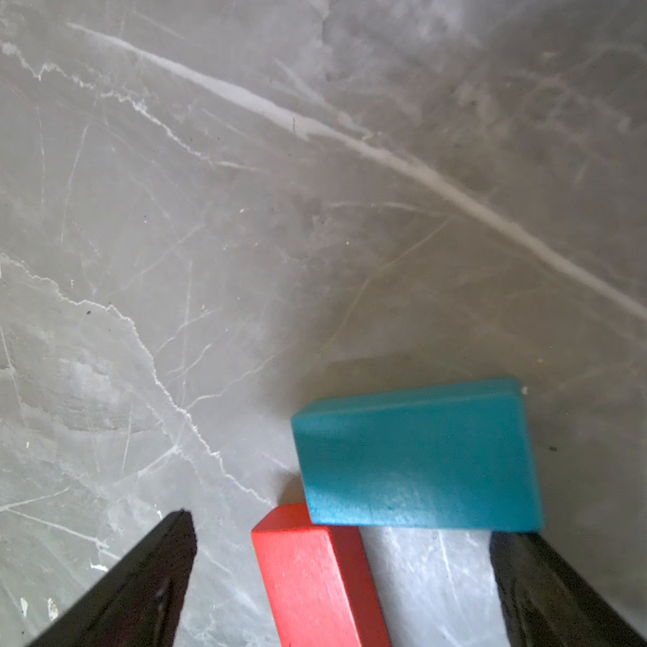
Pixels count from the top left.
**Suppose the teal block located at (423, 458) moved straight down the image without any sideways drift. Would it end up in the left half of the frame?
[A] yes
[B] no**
B

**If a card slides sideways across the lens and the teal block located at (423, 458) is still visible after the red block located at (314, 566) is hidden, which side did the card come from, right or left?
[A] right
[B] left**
B

